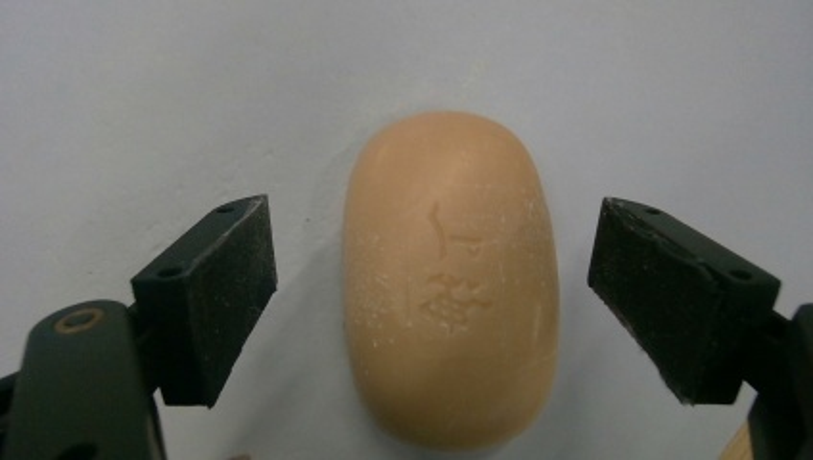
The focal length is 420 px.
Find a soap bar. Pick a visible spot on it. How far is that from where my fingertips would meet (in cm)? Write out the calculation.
Where the fingertips would meet: pixel (425, 212), depth ~ 10.8 cm
Soap bar: pixel (449, 257), depth ~ 10.6 cm
Forward = object depth - fingertip depth = 10.6 - 10.8 = -0.2 cm
Right of the fingertips ~ 0.6 cm
Down from the fingertips ~ 1.2 cm
Distance = sqrt(forward**2 + right**2 + down**2) = sqrt((-0.2)**2 + 0.6**2 + 1.2**2) = 1.4 cm
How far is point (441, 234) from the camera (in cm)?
10.7
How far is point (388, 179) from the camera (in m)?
0.116
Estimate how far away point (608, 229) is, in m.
0.096
